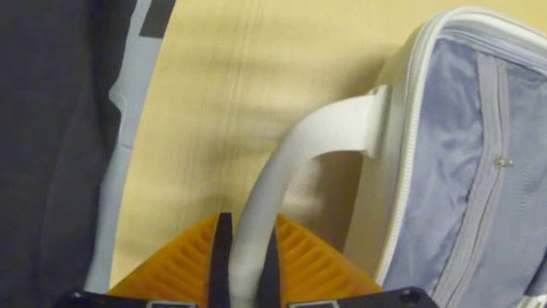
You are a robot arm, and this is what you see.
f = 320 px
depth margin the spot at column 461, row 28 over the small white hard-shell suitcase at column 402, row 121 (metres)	0.04
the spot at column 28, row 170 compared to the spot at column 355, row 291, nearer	spot at column 355, row 291
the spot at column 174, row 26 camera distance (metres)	0.24
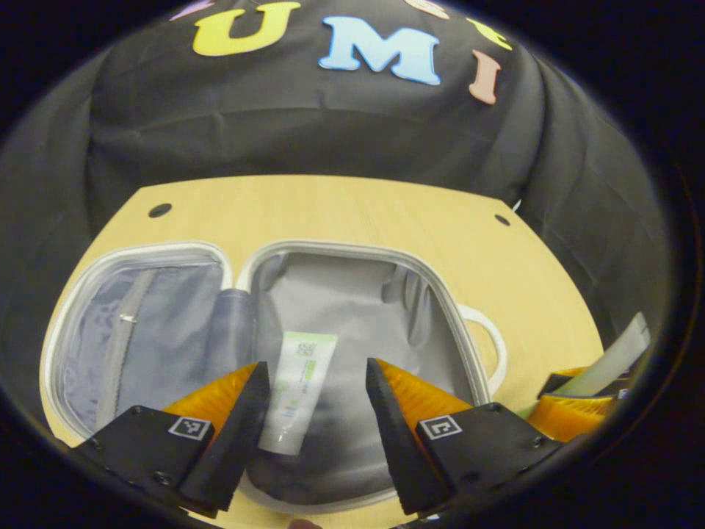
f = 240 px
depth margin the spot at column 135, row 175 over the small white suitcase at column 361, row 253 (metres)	0.26
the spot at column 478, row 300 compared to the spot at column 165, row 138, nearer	spot at column 478, row 300
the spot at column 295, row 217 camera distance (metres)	0.42
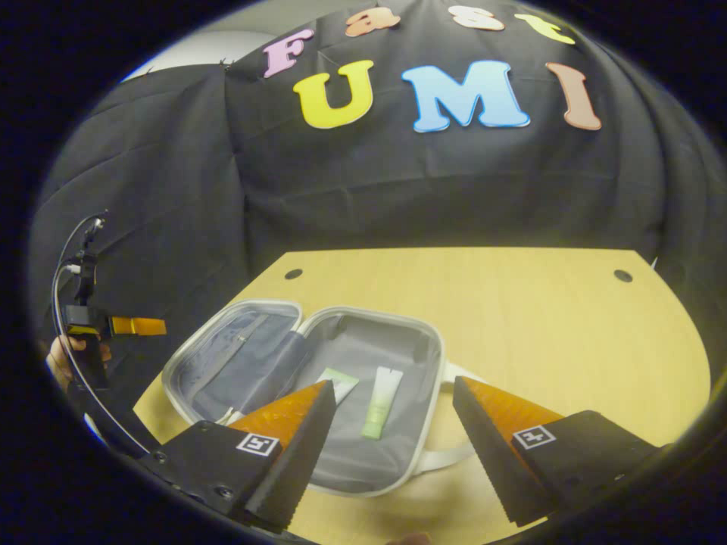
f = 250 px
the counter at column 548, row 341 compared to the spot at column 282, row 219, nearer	counter at column 548, row 341
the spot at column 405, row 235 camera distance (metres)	0.77
